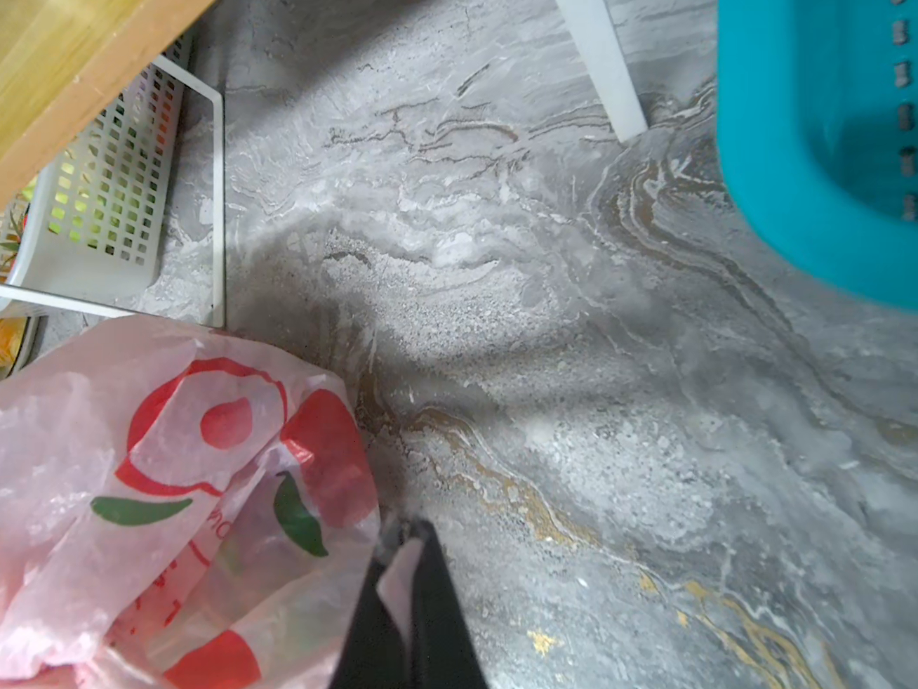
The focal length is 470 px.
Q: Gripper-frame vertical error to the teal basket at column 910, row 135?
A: Up by 0.058 m.
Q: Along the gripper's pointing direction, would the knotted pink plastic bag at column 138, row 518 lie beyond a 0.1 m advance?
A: No.
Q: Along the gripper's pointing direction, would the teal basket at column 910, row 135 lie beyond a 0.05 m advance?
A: Yes.
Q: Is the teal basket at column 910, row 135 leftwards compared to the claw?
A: No.
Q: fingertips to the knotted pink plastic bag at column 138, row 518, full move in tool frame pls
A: Left by 0.087 m, then down by 0.048 m, then forward by 0.044 m.
